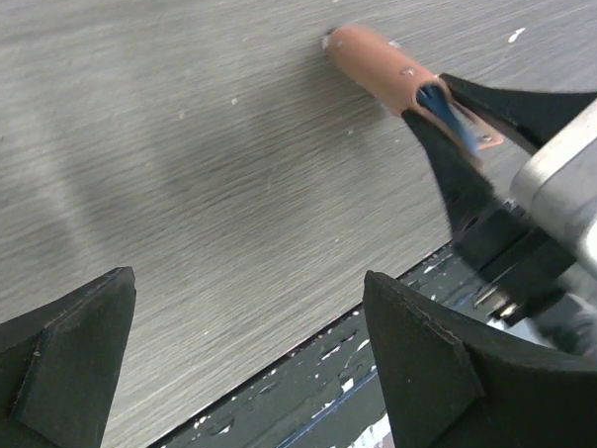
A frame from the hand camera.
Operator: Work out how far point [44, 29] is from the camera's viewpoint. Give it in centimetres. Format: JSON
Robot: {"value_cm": 18.5}
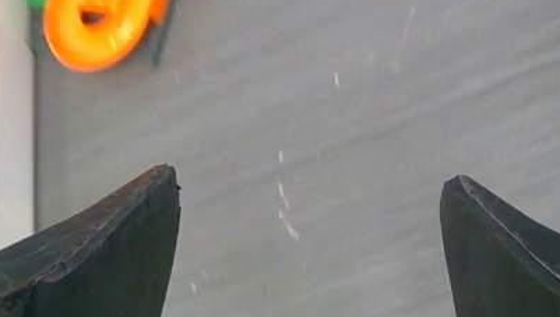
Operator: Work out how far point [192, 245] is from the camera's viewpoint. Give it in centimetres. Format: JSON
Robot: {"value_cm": 40.9}
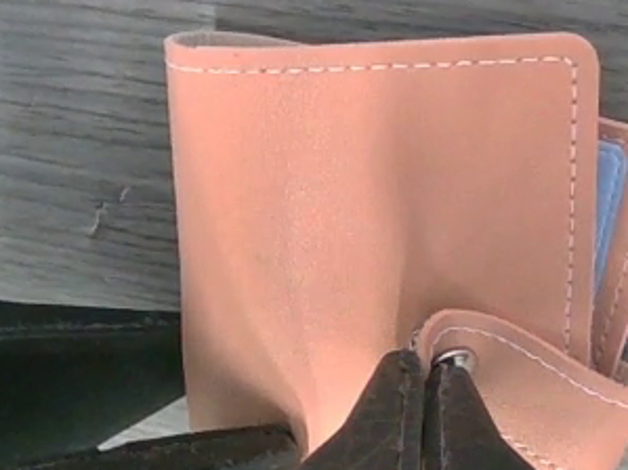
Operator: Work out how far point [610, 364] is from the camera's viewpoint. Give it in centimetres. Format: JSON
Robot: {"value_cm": 14.7}
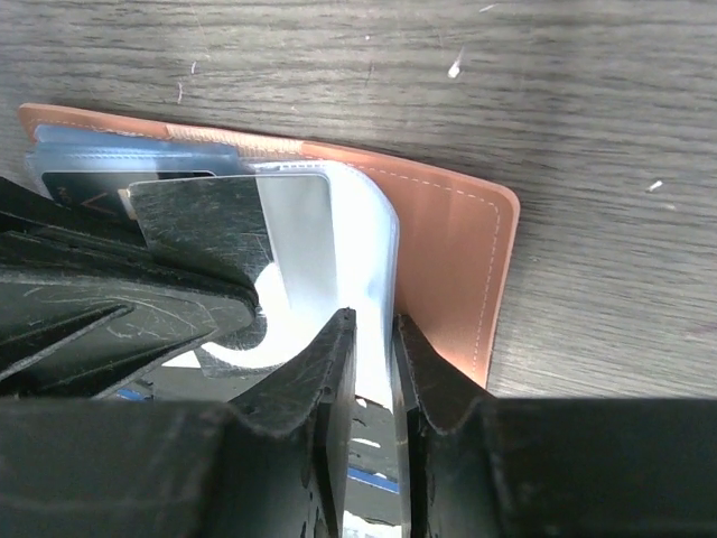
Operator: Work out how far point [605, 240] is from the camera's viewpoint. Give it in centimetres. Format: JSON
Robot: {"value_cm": 11.2}
